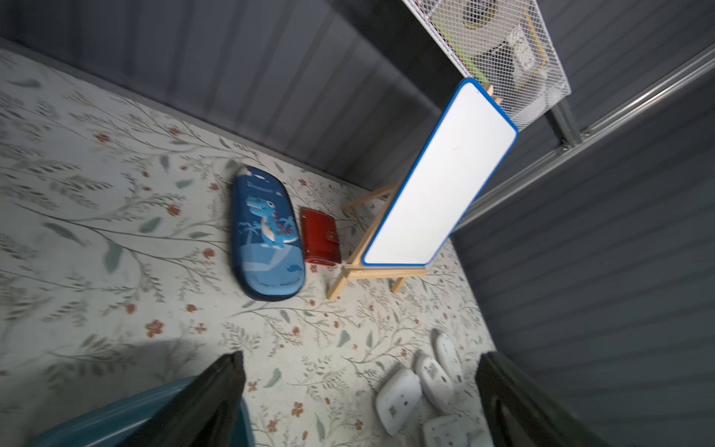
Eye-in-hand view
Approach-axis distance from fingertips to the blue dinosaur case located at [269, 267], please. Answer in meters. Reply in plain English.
Roughly 0.238 meters.
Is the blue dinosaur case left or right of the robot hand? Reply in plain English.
Left, that's it.
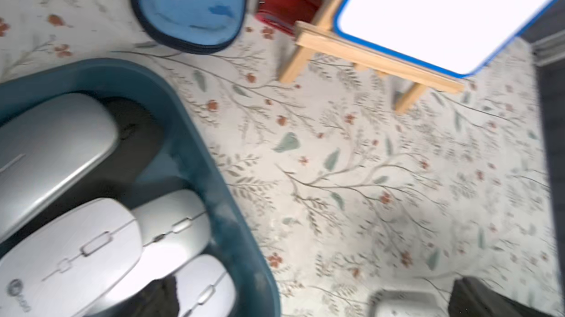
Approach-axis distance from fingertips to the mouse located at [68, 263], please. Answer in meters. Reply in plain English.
Roughly 0.070 meters.
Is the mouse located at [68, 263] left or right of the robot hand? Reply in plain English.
Left, that's it.
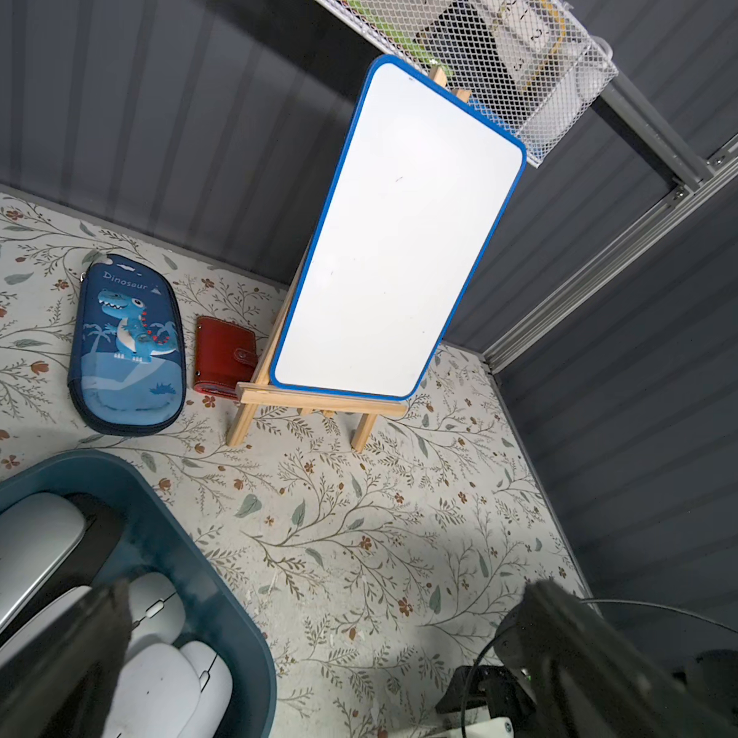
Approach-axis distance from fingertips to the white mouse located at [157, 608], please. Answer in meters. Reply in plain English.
Roughly 0.149 meters.
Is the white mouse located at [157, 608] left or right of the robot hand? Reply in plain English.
Left, that's it.
